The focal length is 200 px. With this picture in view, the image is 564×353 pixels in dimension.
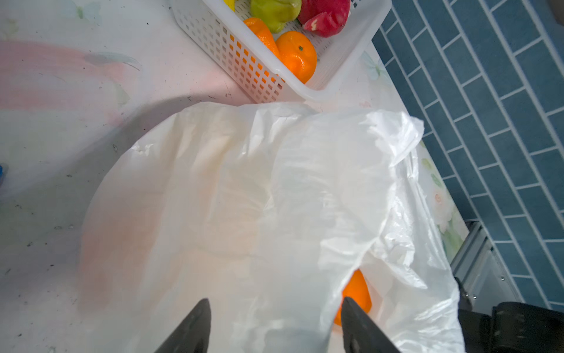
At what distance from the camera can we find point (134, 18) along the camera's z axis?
262 millimetres

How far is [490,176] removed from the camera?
47.9cm

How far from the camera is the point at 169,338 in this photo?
6.8 centimetres

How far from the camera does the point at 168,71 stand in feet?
0.870

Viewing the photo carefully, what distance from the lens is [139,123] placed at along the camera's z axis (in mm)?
237

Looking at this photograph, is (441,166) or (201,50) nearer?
(201,50)

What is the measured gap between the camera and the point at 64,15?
0.230 metres

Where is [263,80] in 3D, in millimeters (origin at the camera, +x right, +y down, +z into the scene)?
(-16, -129, 249)

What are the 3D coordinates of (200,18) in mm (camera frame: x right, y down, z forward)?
(-90, -191, 235)

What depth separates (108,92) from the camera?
230mm

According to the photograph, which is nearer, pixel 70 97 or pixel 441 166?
pixel 70 97

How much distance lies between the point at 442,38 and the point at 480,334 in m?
0.560

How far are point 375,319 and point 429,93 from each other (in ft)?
1.811

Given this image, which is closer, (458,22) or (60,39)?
(60,39)

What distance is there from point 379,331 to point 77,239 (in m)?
0.258

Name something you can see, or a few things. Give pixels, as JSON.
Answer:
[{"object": "orange", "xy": [355, 293]}]

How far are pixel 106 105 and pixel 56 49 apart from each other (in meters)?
0.074

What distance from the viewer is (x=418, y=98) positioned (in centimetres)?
53.0
